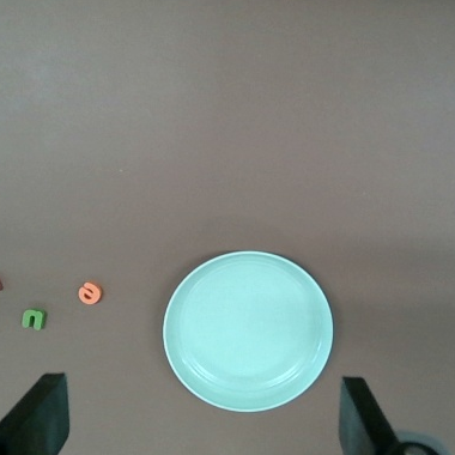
Query: In this wrist-cam shot, is the blue plate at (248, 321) right of the fingers? Answer yes or no.
Result: Yes.
Query: For this image, determine the depth of the blue plate. Report lengths in mm. Number only.
Result: 559
